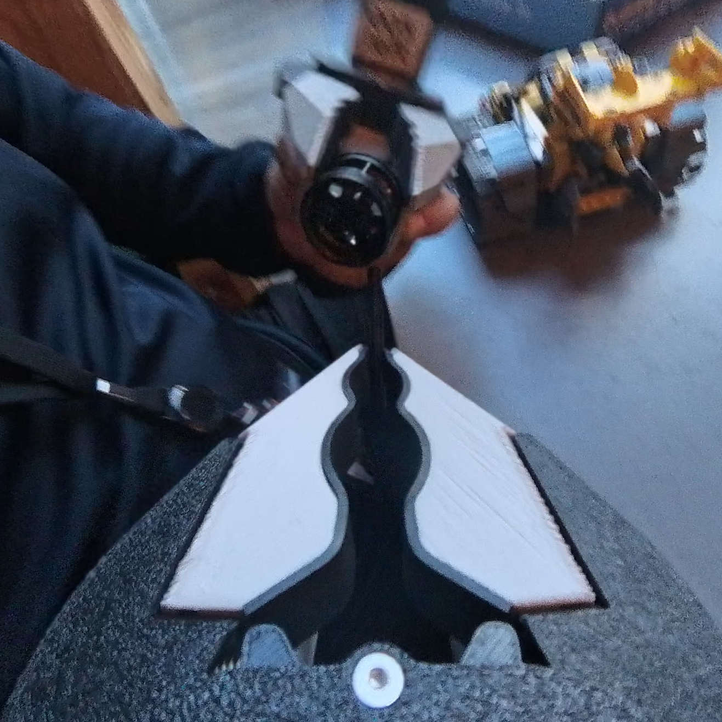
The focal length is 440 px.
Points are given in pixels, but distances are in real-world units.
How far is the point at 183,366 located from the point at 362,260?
164 millimetres

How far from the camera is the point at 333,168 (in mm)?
143

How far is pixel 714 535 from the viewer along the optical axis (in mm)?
194

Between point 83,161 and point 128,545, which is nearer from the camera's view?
point 128,545

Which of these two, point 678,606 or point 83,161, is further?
point 83,161

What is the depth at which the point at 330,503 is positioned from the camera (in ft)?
0.257

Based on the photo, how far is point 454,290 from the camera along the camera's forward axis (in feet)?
1.055

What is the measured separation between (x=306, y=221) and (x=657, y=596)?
0.131 metres

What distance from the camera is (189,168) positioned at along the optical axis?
0.361 metres

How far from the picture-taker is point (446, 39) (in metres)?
0.548

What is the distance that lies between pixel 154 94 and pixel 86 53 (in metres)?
0.142

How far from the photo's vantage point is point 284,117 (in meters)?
0.182

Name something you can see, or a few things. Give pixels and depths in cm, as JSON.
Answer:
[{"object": "thin black axle rod", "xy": [374, 310], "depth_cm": 15.5}, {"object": "wheel", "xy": [350, 217], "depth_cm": 14.2}, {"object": "dark table", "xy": [680, 382], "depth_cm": 24.1}]

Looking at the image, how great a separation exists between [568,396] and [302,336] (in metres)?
0.267

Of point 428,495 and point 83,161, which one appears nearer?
point 428,495

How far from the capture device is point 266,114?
7.134 ft

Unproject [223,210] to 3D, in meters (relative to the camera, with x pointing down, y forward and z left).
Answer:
(-0.113, 0.353, 0.102)

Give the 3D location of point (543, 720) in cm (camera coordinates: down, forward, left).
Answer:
(3.9, 4.4, -2.0)
